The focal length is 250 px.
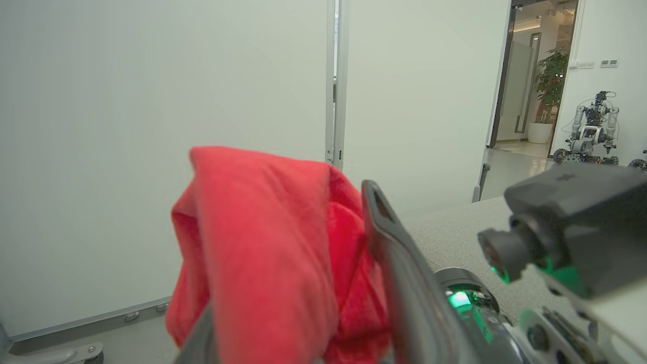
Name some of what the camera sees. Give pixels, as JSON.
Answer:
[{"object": "cloth", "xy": [263, 252]}]

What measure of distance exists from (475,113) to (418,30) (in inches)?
22.44

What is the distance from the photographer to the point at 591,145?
8.915ft

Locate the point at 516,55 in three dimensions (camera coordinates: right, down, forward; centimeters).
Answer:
(314.2, -194.4, 393.8)

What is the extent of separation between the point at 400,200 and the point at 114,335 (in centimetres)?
113.3

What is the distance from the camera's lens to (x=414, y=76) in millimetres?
1018

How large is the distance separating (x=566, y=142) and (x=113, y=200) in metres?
4.51

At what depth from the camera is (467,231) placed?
619 mm

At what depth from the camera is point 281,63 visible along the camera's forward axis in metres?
0.76

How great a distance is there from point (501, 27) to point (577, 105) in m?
3.03

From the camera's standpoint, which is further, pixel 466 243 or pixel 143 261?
pixel 143 261

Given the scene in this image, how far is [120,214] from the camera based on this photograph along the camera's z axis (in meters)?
0.64

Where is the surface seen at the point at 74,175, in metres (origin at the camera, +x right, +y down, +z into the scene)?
(-0.608, 0.005, 0.572)

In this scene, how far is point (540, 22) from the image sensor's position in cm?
380.0

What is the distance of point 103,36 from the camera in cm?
53.7

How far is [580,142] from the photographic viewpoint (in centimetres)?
275.7

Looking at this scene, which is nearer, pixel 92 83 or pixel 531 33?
pixel 92 83
